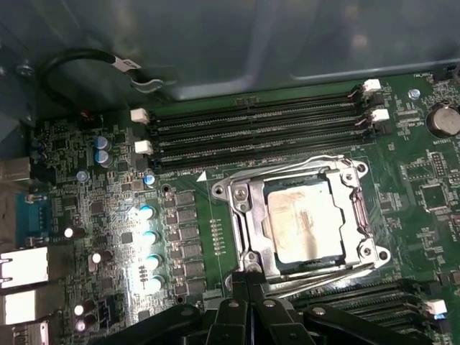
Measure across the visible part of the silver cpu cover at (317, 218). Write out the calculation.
Real size: about 8.3 cm
Endpoints: (234, 235), (365, 209)
Size in pixels = sqrt((365 - 234)^2 + (235 - 209)^2) = 134 px
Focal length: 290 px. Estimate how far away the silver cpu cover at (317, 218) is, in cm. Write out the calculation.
Distance = focal length * real size / size in pixels = 290 * 8.3 / 134 = 18.0 cm
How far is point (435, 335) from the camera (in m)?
0.16
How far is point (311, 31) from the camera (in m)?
0.14
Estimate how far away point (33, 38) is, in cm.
11.8
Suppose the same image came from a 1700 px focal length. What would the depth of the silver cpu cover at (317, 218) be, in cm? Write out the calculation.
Distance = focal length * real size / size in pixels = 1700 * 8.3 / 134 = 105.3 cm
